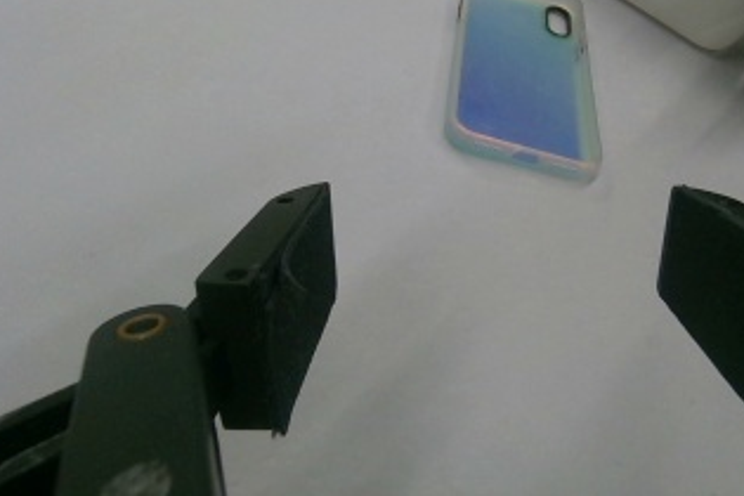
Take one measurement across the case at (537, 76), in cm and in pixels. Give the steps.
Actual size ~ 7.7 cm
Opposite edges: (455, 67), (591, 82)
Apparent size = sqrt((591 - 455)**2 + (82 - 67)**2) = 137 px
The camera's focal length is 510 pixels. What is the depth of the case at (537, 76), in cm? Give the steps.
Distance from the camera = focal length * actual size / apparent size = 510 * 7.7 / 137 = 28.7 cm
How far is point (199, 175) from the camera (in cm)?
19.0
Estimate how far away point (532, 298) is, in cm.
19.4
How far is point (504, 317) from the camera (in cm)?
18.6
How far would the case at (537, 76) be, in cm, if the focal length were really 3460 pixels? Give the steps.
Distance from the camera = focal length * actual size / apparent size = 3460 * 7.7 / 137 = 194.5 cm
